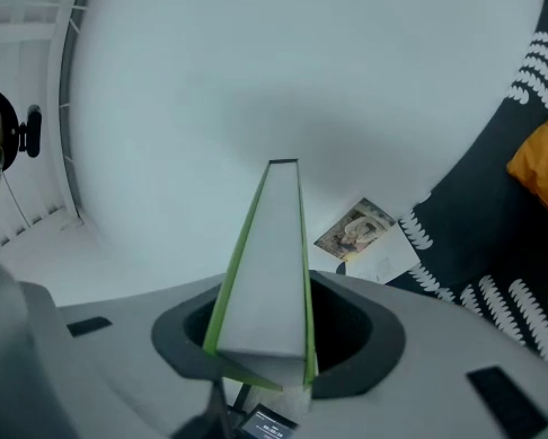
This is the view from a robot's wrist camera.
I'd like the distance from the camera to the point at (213, 159). Answer in cm. Number only. Answer: 49.5
I'd like the distance from the camera to the point at (365, 76). Answer in cm. Number only. Answer: 25.4
I'd like the distance from the camera to the point at (255, 87). Answer in cm. Number only. Answer: 33.8
I'd like the distance from the camera to the point at (220, 191). Answer in cm. Number only. Answer: 55.7
I'd like the distance from the camera to the point at (302, 58). Answer in cm. Number only. Answer: 27.0
